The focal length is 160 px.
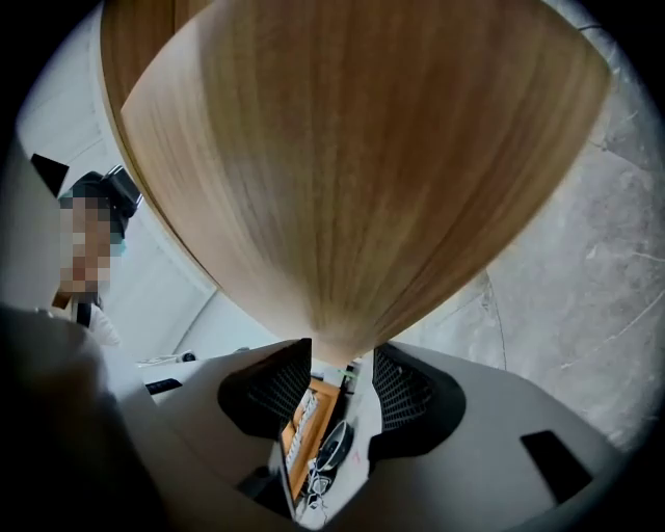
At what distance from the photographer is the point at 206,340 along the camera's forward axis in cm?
187.4

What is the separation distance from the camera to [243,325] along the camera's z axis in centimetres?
223.2

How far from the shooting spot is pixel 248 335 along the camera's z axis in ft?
7.134

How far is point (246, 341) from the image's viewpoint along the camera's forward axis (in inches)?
82.71

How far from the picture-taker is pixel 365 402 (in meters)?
0.827

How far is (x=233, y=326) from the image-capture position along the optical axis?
2.161 m

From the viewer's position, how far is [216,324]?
6.805 ft

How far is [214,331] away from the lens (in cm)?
199.6

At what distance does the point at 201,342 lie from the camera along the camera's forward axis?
1822 mm
